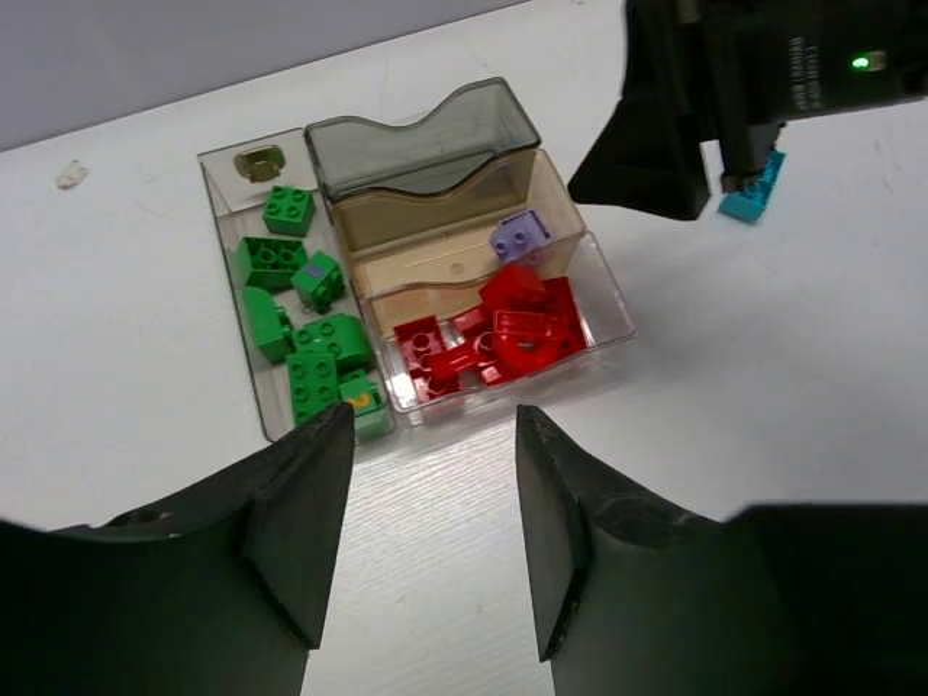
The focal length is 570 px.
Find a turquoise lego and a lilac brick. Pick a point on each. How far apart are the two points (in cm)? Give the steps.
Turquoise lego: pixel (746, 206), depth ≈ 45.4 cm
Lilac brick: pixel (519, 232), depth ≈ 40.1 cm
Gap in the image plane ≈ 19.1 cm
Depth gap = 45.4 - 40.1 = 5.3 cm
Straight-line distance = √(gap in the image plane² + depth gap²) = √(19.1² + 5.3²) = 19.8 cm
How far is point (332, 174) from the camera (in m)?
0.468
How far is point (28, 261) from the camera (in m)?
0.450
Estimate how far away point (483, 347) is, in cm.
38.2
